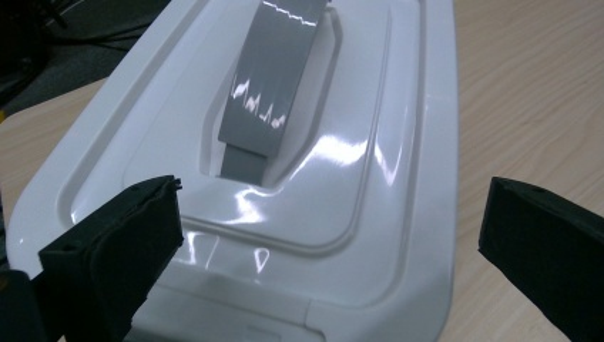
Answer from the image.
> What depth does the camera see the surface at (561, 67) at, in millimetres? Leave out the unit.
339
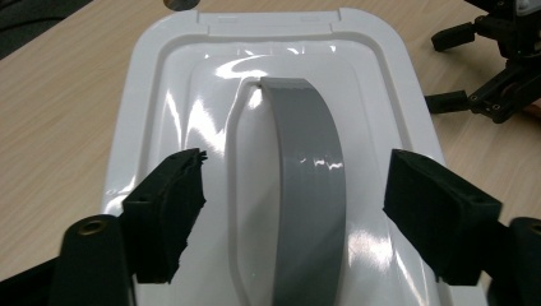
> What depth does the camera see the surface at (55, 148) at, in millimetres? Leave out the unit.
284
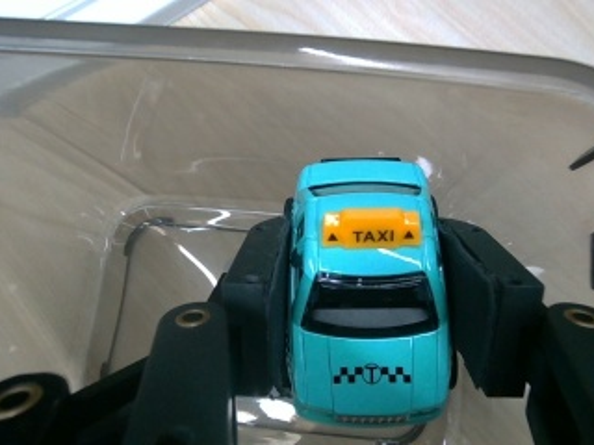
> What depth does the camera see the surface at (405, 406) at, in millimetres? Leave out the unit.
80
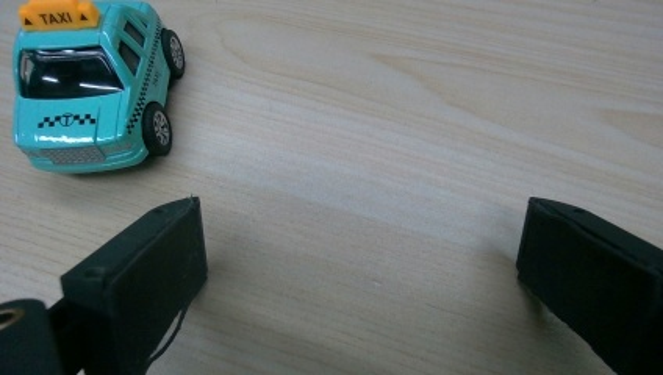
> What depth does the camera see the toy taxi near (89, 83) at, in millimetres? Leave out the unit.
99
